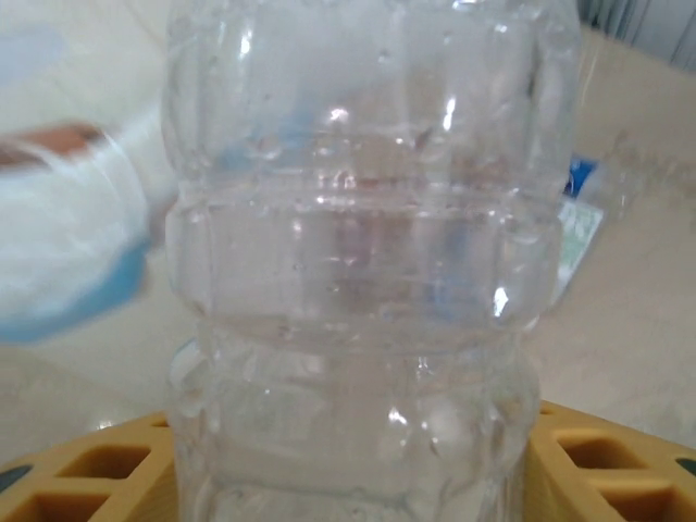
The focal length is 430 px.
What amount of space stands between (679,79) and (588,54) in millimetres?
124

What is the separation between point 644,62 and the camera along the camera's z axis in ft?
1.966

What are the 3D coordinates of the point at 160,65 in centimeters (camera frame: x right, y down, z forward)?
(-14.9, -15.7, 34.2)

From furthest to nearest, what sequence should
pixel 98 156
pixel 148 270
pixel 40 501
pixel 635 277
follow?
1. pixel 635 277
2. pixel 148 270
3. pixel 98 156
4. pixel 40 501

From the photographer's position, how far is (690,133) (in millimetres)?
506

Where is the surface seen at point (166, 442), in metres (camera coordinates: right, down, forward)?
(-0.030, 0.031, 0.071)

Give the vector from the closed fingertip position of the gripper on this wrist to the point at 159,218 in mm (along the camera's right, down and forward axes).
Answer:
(-74, -50, 75)

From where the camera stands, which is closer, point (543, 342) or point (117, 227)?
point (117, 227)

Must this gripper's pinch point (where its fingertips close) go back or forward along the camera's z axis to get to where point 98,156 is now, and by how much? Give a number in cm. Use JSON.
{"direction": "forward", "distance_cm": 5.1}

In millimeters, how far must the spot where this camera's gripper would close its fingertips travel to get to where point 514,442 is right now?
37

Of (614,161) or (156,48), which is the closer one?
(156,48)

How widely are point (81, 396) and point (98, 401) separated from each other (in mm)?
23

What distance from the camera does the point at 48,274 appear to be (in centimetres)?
15.2

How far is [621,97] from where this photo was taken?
1.848ft

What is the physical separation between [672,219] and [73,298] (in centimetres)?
53.2

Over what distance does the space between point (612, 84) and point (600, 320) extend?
1.254 ft

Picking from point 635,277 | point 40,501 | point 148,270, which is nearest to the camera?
point 40,501

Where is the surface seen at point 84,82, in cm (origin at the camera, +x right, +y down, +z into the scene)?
(-20.9, -14.2, 33.7)

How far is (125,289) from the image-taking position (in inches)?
6.98

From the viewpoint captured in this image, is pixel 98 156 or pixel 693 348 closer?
pixel 98 156

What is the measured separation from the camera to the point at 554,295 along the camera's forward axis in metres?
0.393

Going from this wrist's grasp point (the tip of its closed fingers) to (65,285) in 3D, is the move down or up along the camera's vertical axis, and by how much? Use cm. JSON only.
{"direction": "up", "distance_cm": 2.4}

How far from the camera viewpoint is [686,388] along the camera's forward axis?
0.343m

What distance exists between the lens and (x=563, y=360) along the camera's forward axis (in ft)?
1.222

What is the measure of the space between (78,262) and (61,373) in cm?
38.0

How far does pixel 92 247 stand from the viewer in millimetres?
153

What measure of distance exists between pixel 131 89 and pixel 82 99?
39 millimetres
